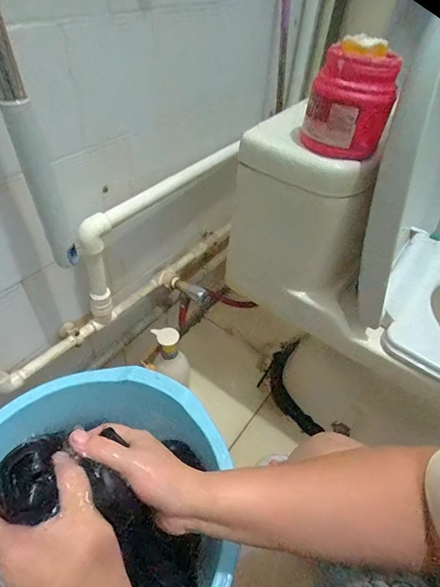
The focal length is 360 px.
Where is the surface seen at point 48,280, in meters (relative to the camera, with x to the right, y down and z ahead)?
(-0.281, -0.021, 0.593)

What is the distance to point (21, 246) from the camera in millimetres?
515

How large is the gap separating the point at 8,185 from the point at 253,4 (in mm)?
648

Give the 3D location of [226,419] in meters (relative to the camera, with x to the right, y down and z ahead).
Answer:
(0.015, 0.308, 0.888)

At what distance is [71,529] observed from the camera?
258mm

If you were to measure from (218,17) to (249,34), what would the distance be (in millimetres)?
118

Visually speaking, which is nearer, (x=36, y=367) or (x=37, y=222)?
(x=37, y=222)

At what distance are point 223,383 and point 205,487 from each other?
65.0cm

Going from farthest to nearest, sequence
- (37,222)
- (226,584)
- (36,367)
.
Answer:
(36,367) > (37,222) > (226,584)

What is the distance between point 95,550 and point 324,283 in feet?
1.69

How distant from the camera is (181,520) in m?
0.31

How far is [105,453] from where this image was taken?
1.007 feet

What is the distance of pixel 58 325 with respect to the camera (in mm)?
652

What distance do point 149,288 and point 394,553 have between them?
0.57 metres

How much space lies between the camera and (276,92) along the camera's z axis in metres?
0.83

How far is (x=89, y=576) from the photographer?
24.4 centimetres

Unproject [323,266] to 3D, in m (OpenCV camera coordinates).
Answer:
(0.174, -0.046, 0.612)

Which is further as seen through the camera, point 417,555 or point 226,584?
point 226,584

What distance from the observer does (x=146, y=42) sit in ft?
2.77

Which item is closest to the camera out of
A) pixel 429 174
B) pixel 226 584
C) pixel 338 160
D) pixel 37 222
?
pixel 226 584

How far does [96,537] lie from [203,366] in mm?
735

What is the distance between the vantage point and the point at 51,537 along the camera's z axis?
0.25m

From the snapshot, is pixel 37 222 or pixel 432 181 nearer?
pixel 37 222
